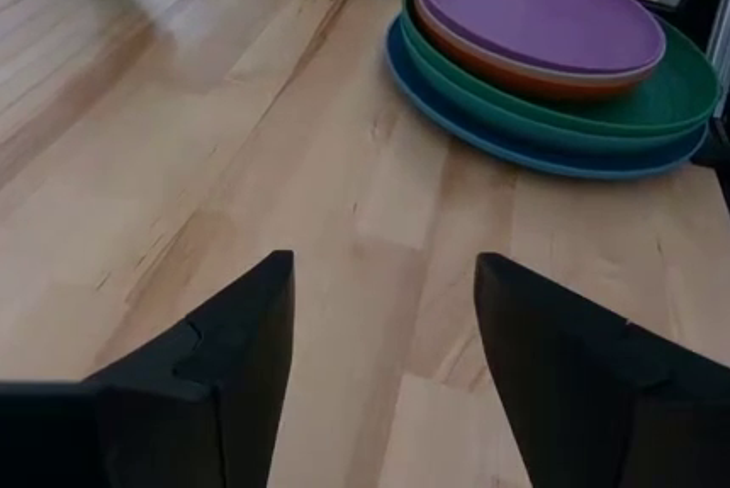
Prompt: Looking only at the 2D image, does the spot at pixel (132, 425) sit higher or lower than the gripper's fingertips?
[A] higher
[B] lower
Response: B

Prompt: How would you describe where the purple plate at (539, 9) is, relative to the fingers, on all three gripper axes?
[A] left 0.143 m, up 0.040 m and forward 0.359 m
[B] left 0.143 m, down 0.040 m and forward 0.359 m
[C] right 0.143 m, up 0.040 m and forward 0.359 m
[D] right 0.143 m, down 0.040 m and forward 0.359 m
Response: C

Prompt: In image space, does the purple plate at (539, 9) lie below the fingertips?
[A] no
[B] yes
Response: A

